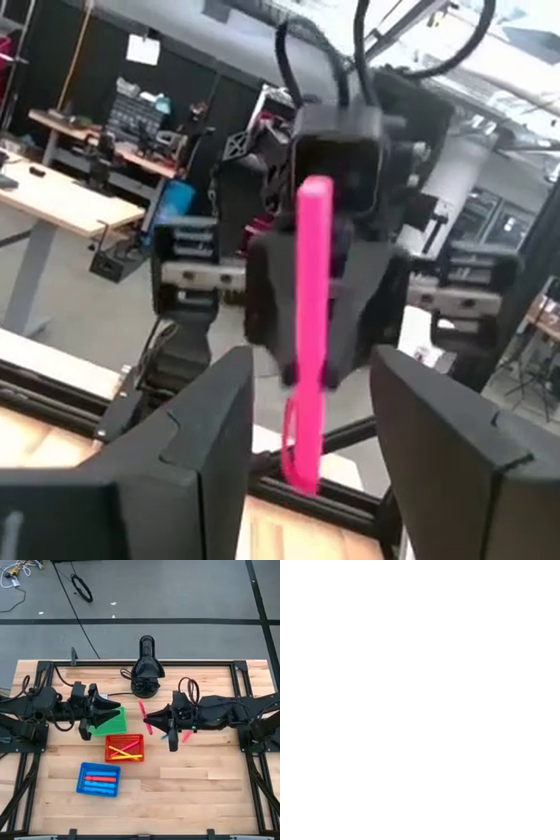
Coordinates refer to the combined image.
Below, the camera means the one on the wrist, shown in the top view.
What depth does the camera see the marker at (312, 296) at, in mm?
approx. 167mm
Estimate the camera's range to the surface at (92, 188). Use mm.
approx. 2402mm
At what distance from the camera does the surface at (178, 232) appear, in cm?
approx. 26.0cm
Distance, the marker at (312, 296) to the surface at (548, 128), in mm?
approx. 5533mm
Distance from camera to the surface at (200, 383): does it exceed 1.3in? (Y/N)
Y
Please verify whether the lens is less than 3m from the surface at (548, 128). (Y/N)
N
